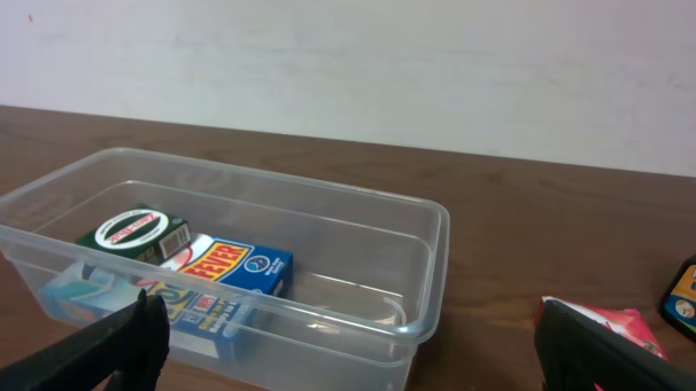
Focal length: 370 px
From where the picture was taken, the blue box at (236, 273) is about 0.304 m away.
Judging by eye, the tin at (133, 231) is 0.313 m from the camera.
From the viewpoint of this photo, the point at (519, 174) is 0.547 m away.
The point at (648, 275) sits 0.367 m from the camera.
Along the camera's viewing axis, the point at (569, 250) is 0.397 m out.
The distance from the camera to the point at (608, 214) is 0.460 m.
